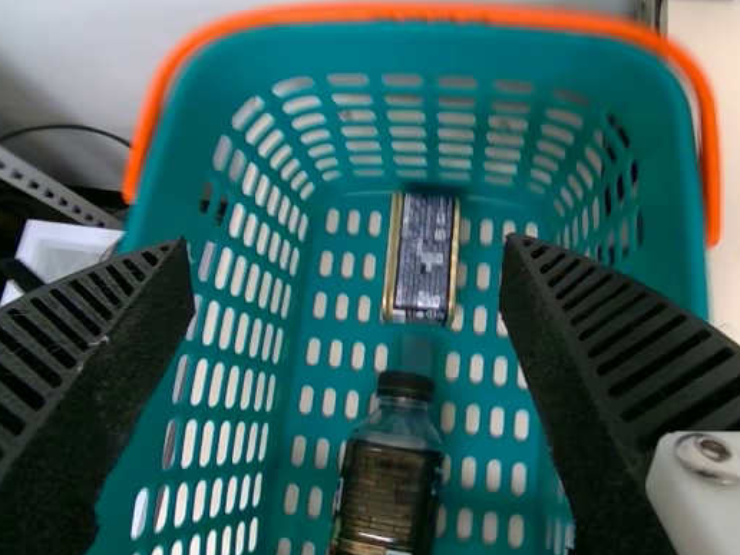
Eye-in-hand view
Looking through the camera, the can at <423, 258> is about 16 in away.
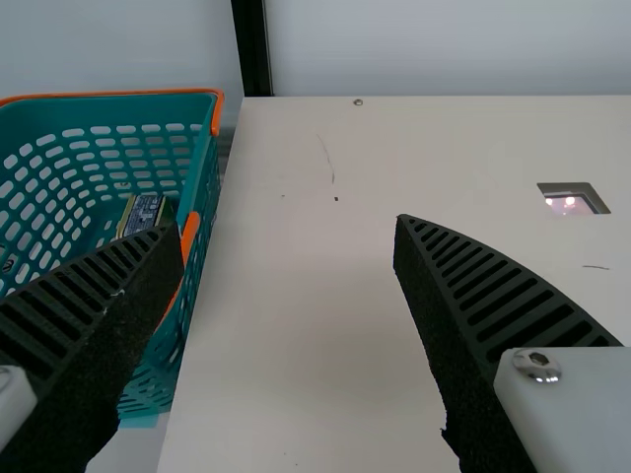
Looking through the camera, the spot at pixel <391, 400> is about 11 in away.
